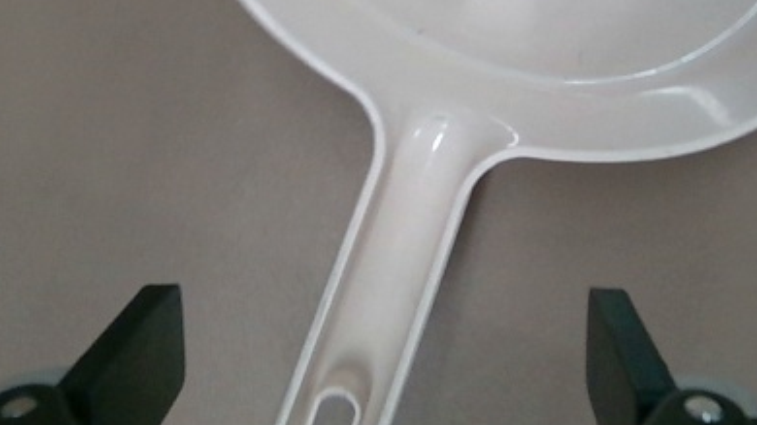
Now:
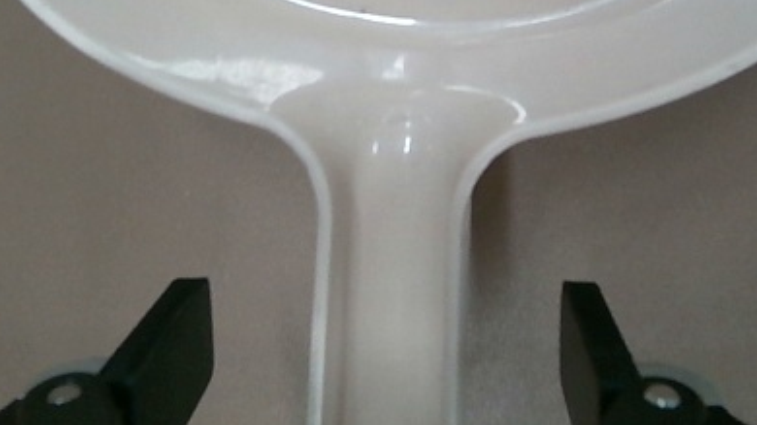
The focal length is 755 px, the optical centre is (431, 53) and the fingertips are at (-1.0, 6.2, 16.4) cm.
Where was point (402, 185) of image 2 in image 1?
[426, 164]
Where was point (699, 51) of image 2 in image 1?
[647, 137]
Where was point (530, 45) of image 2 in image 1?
[535, 94]
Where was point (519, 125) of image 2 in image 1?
[514, 147]
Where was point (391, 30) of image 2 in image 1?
[437, 51]
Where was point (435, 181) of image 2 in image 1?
[450, 168]
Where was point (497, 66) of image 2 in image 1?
[508, 102]
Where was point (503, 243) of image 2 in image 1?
[468, 231]
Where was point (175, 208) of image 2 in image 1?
[227, 130]
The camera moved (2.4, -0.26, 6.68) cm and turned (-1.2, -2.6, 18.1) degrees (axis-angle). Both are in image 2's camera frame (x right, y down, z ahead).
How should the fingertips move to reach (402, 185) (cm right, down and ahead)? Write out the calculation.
Match in image 1: (426, 164)
Lens distortion: small
With the camera's turn undone = (426, 164) rotated by (1.2, 2.6, -18.1) degrees = (492, 139)
Shift in x = 492 - 402 = 90 px
Pixels from centre = 492 - 431 = 61 px
Depth = (focal length * move right - pixels from centre * move ahead) / shift = (755 * 2.4 - 61 * 6.68) / 90 = (1812 - 407.48) / 90 = 1404.52 / 90 = 15.6 cm
Right of the camera = (x - centre x) * depth / focal length = (402 - 431) * 15.6 / 755 = -0.6 cm
Down from the camera = (y - centre y) * depth / focal length = (185 - 53) * 15.6 / 755 = 2.7 cm
Offset = (right, down, depth) - fingertips = (-0.6, 2.7, 15.6) - (-1.0, 6.2, 16.4) = (0.4, -3.5, -0.8) cm
Between the fingers? no
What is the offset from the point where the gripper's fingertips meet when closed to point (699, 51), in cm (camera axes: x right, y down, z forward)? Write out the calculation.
Match in image 1: (647, 137)
Lens distortion: small
With the camera's turn undone = (647, 137) rotated by (1.2, 2.6, -18.1) degrees = (697, 45)
Shift in y = 45 - 51 = -6 px, too small to triangulate
Depth by eye ~ 15.9 cm
Right of the camera = (x - centre x) * depth / focal length = (699 - 431) * 15.9 / 755 = 5.6 cm
Down from the camera = (y - centre y) * depth / focal length = (51 - 53) * 15.9 / 755 = 0.0 cm
Offset = (right, down, depth) - fingertips = (5.6, 0.0, 15.9) - (-1.0, 6.2, 16.4) = (6.6, -6.2, -0.5) cm
Between the fingers? no
